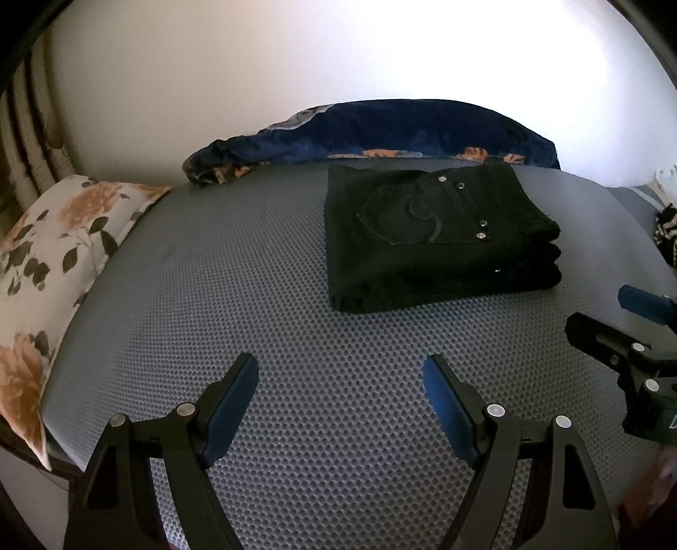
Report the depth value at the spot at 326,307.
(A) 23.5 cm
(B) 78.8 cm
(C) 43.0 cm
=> (A) 23.5 cm
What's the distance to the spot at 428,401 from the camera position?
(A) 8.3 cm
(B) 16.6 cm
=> (B) 16.6 cm
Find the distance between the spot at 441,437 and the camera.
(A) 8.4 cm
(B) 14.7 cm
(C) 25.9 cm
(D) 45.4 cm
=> (B) 14.7 cm
